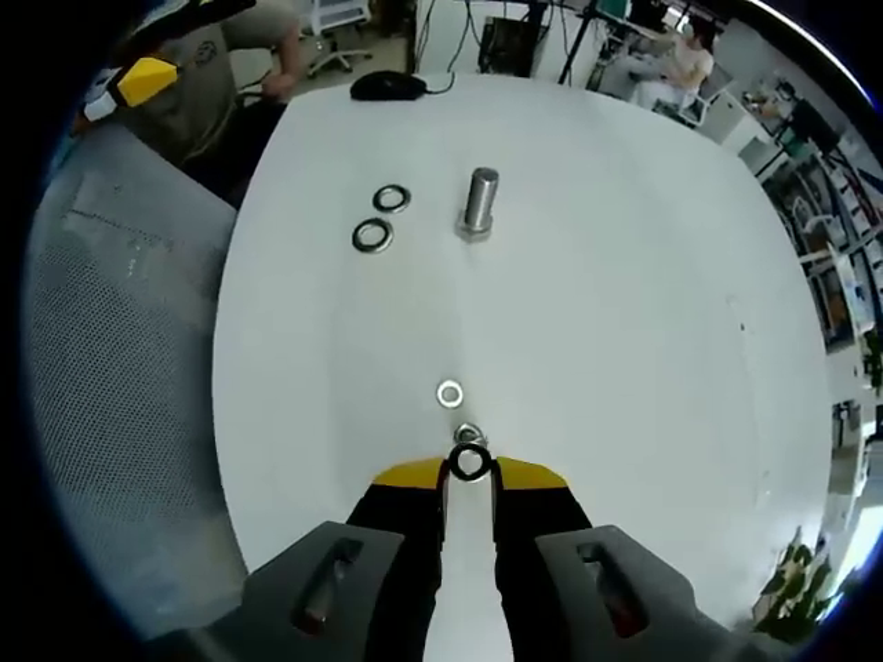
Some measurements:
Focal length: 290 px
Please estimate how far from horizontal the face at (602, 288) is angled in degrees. 0
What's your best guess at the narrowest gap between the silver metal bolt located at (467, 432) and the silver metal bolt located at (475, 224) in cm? 14.2
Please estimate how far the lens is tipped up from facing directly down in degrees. 17
